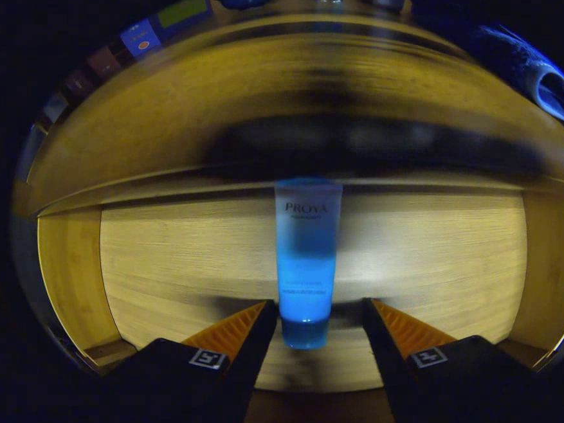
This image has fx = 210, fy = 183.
**Question:** What depth would a depth sensor at the camera report for the point at x=208, y=245?
**Answer:** The depth is 143 mm.

**Question:** What depth would a depth sensor at the camera report for the point at x=256, y=229?
**Answer:** The depth is 139 mm.

**Question:** What depth would a depth sensor at the camera report for the point at x=163, y=297?
**Answer:** The depth is 145 mm.

